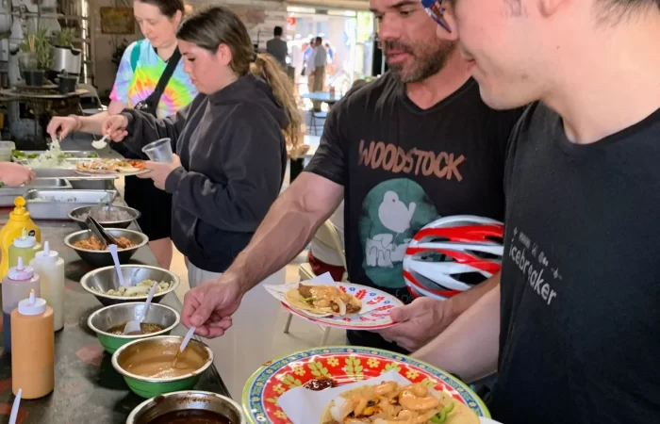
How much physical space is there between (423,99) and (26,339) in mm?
1131

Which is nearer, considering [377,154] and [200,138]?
[377,154]

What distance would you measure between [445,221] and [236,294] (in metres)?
0.57

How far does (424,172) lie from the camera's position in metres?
1.63

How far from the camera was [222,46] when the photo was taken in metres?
2.62

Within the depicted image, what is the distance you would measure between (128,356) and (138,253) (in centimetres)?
89

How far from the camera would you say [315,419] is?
101 centimetres

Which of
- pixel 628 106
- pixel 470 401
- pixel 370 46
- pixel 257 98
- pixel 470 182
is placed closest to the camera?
pixel 628 106

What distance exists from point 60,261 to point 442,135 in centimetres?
102

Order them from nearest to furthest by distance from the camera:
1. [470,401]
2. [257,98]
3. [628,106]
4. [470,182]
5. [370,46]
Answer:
[628,106] → [470,401] → [470,182] → [257,98] → [370,46]

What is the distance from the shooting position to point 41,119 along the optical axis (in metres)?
5.67

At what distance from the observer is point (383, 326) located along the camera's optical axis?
1452mm

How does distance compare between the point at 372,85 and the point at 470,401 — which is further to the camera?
the point at 372,85

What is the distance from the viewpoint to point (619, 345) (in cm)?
89

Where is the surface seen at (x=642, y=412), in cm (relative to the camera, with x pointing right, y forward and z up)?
(44, 88, -28)

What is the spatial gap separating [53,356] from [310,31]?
1527cm

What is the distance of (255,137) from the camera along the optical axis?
2.52 metres

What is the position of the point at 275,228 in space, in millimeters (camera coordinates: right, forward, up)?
(-160, 1840, -49)

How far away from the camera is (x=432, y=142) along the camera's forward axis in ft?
5.39

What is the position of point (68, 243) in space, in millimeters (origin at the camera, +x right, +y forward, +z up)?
(-888, 2111, -107)

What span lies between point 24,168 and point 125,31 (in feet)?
35.8

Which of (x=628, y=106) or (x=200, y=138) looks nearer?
(x=628, y=106)

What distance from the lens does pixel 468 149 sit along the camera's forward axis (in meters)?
1.61
